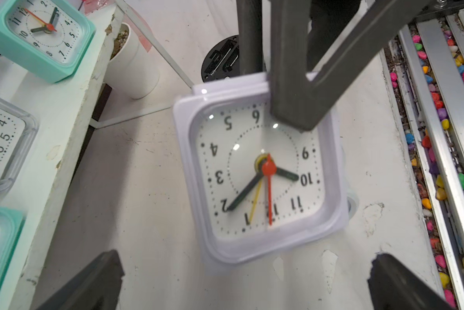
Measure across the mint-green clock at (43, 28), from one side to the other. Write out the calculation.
Physical size ≈ 6.5 cm
Opposite edges: (17, 63), (65, 0)
Size in the image = √((65 − 17)² + (63 − 0)²) = 79 px
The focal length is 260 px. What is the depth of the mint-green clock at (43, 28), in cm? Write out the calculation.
Distance = focal length × physical size / size in the image = 260 × 6.5 / 79 = 21.4 cm
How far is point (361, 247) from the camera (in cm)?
23.3
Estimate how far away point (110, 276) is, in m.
0.087
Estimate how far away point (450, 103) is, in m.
0.264
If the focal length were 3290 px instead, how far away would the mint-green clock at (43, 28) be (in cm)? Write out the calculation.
Distance = focal length × physical size / size in the image = 3290 × 6.5 / 79 = 270.7 cm
